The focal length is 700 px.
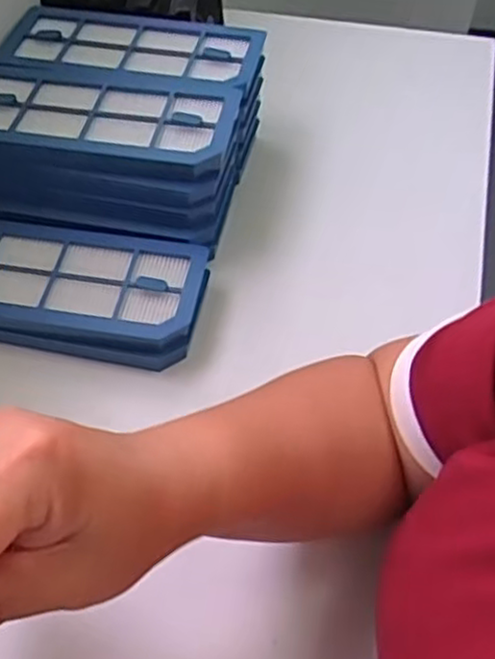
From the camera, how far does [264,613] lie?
0.39m

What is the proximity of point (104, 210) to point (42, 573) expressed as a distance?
353 millimetres

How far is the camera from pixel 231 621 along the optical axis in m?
0.38

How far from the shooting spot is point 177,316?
467mm

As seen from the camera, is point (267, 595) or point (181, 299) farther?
point (181, 299)

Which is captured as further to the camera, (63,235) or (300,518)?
(63,235)

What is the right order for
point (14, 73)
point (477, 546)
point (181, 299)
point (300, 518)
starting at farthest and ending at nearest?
point (14, 73) > point (181, 299) > point (300, 518) > point (477, 546)

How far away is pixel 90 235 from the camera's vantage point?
51.1cm

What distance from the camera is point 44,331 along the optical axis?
47.4 cm

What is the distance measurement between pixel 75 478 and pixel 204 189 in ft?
1.06

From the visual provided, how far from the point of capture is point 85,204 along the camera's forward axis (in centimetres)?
51.7

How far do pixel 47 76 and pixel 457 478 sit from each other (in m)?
0.43

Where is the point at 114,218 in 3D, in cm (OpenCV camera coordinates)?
(-10.0, -8.4, 52.0)

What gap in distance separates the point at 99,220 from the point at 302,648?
0.33m

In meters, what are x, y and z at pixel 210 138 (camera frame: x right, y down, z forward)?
(-0.027, -0.137, 0.503)

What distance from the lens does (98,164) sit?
493mm

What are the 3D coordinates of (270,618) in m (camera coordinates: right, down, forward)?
(0.012, 0.161, 0.390)

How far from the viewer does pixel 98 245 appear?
1.672 ft

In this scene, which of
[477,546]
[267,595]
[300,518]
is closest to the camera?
[477,546]

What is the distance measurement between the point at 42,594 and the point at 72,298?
0.30 m

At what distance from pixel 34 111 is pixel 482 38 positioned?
1.534ft

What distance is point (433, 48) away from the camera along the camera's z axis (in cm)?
74.9

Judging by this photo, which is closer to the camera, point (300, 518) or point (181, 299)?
point (300, 518)
